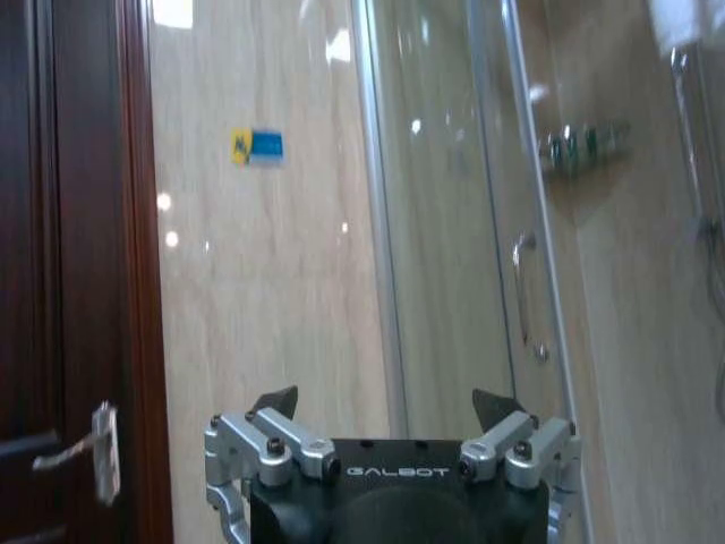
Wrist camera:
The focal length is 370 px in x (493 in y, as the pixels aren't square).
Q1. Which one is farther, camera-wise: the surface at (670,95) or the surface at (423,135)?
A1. The surface at (670,95) is more distant.

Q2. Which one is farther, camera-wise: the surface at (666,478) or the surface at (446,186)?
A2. The surface at (666,478) is more distant.

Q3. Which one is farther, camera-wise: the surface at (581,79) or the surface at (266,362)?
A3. The surface at (581,79) is more distant.

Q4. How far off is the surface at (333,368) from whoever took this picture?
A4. Around 887 millimetres.

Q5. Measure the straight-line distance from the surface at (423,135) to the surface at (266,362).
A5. approx 537 millimetres

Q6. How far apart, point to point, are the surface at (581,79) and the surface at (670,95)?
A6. Close to 307 millimetres.

